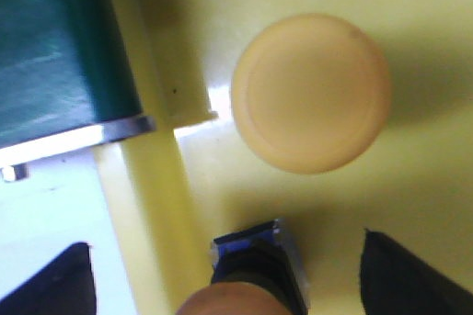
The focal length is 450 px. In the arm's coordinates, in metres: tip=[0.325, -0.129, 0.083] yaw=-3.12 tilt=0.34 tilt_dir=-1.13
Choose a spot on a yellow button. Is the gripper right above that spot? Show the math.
Yellow button: pixel (311, 91)
Going straight down, the gripper lands at: (259, 214)
Gap right in the picture ≈ 0.020 m
Gap up in the picture ≈ 0.047 m
Picture right, in the arm's axes = (cos(yaw), sin(yaw)) = (cos(-3.12), sin(-3.12)) = (-1.000, -0.022)
Picture up, in the arm's axes = (-sin(yaw), cos(yaw)) = (0.022, -1.000)
Move = gap right × picture right + gap up × picture up = 0.020 × (-1.000, -0.022) + 0.047 × (0.022, -1.000) = (-0.019, -0.047) m
Target = tip + move = (0.325, -0.129) + (-0.019, -0.047) = (0.306, -0.176) m
Distance to move = √((-0.019)² + (-0.047)²) = 0.051 m
Lined up (within 0.02 m)? 0.051 ≥ 0.02, so no
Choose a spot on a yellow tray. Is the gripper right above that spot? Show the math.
Yellow tray: pixel (435, 185)
Going straight down, the gripper lands at: (259, 214)
Gap right in the picture ≈ 0.071 m
Gap up in the picture ≈ 0.012 m
Picture right, in the arm's axes = (cos(yaw), sin(yaw)) = (cos(-3.12), sin(-3.12)) = (-1.000, -0.022)
Picture up, in the arm's axes = (-sin(yaw), cos(yaw)) = (0.022, -1.000)
Move = gap right × picture right + gap up × picture up = 0.071 × (-1.000, -0.022) + 0.012 × (0.022, -1.000) = (-0.071, -0.014) m
Target = tip + move = (0.325, -0.129) + (-0.071, -0.014) = (0.254, -0.143) m
Distance to move = √((-0.071)² + (-0.014)²) = 0.072 m
Lined up (within 0.02 m)? 0.072 ≥ 0.02, so no
